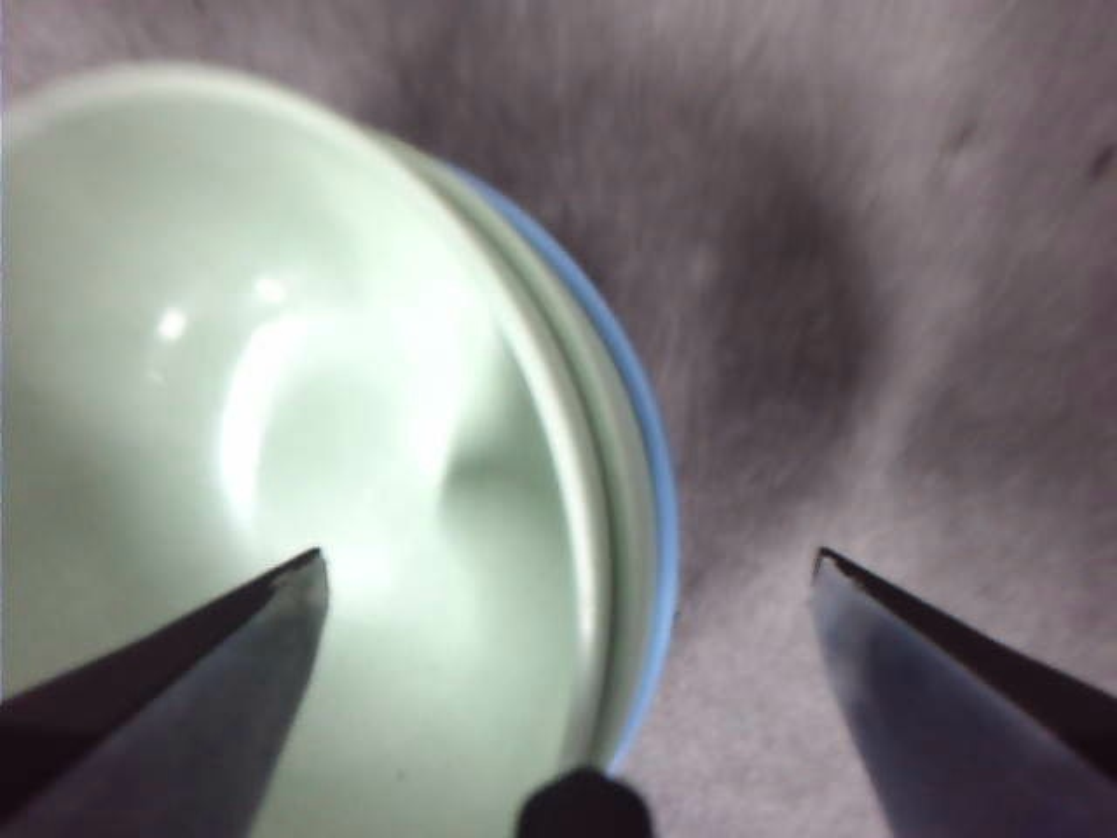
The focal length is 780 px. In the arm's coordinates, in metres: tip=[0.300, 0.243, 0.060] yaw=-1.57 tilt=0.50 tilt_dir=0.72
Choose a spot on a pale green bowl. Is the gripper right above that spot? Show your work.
Pale green bowl: pixel (269, 357)
Going straight down, the gripper lands at: (644, 529)
Gap right in the image ≈ -0.079 m
Gap up in the image ≈ 0.038 m
Image right, in the arm's axes = (cos(yaw), sin(yaw)) = (cos(-1.57), sin(-1.57)) = (0.001, -1.000)
Image up, in the arm's axes = (-sin(yaw), cos(yaw)) = (1.000, 0.001)
Move = gap right × image right + gap up × image up = -0.079 × (0.001, -1.000) + 0.038 × (1.000, 0.001) = (0.038, 0.079) m
Goal = tip + move = (0.300, 0.243) + (0.038, 0.079) = (0.338, 0.322) m
Length of the move = √(0.038² + 0.079²) = 0.088 m
Lined up (within 0.02 m)? 0.088 ≥ 0.02, so no
